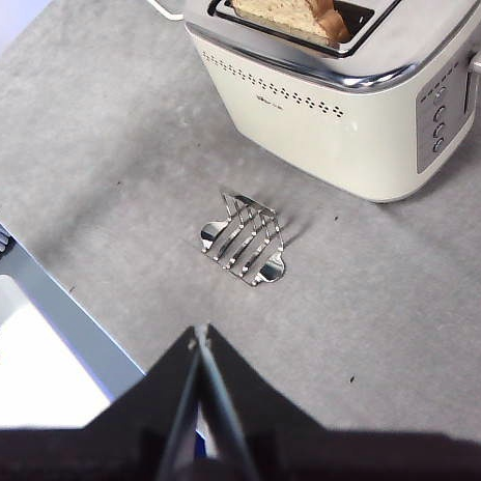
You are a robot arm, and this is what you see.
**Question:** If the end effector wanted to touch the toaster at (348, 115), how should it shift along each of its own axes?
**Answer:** Go 11.4 cm right, 3.6 cm up and 27.1 cm forward.

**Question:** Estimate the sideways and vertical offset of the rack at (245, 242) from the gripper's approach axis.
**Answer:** The in-plane displacement from the gripper axis to the rack at (245, 242) amounts to 4.9 cm right and 11.0 cm down.

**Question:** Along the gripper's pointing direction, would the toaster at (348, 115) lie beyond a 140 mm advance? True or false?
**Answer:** true

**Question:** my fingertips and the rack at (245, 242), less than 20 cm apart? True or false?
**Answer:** false

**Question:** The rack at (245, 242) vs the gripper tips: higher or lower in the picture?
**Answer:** The rack at (245, 242) is higher in the picture.

